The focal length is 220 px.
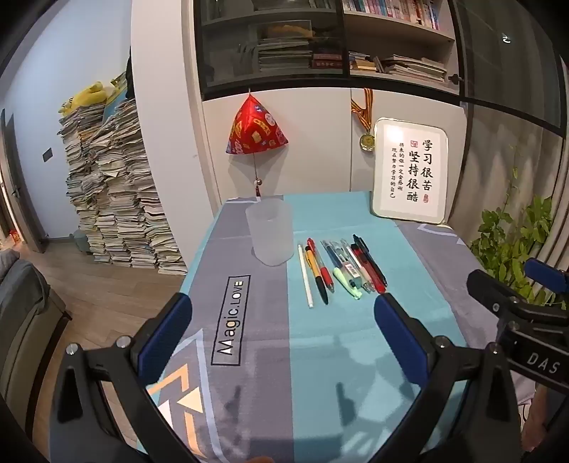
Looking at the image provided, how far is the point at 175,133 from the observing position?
2.132 ft

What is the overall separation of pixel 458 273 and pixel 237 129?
2.199ft

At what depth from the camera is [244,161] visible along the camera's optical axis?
30.57 inches

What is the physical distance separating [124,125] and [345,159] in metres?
0.964

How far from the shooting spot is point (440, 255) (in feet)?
1.176

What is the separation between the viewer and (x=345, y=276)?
330 mm

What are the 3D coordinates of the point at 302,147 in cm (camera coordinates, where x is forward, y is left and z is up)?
(74.1, -5.8, 30.5)

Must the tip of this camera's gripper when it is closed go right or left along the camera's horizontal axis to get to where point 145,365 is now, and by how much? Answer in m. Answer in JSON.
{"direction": "left", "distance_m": 0.051}

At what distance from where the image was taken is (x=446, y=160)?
40.5cm

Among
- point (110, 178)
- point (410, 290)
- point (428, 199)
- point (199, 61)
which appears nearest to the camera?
point (410, 290)

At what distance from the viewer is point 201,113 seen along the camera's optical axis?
664 mm

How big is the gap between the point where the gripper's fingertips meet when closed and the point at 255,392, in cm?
17.0

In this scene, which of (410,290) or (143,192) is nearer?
(410,290)

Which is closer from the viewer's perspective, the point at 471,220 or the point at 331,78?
the point at 331,78

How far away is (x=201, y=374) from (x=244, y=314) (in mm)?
112

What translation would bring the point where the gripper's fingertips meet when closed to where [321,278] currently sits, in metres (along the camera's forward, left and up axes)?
(0.213, -0.058, -0.039)

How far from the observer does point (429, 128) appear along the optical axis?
40.6 centimetres

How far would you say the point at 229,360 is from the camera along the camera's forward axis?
0.778 ft

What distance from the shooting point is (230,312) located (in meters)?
0.303

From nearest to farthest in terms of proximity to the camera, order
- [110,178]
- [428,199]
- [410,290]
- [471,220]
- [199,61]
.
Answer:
[410,290] < [428,199] < [199,61] < [471,220] < [110,178]

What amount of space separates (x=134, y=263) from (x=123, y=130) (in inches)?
33.51

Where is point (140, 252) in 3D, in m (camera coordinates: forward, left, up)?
(1.111, 0.884, -0.121)

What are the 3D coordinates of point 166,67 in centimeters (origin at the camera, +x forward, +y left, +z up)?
(50.2, 40.8, 56.6)

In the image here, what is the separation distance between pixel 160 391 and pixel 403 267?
0.429 m

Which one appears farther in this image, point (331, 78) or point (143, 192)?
point (143, 192)

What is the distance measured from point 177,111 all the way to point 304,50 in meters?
0.499

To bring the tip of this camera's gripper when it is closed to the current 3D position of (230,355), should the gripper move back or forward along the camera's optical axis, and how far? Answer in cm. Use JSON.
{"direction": "forward", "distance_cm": 11.3}
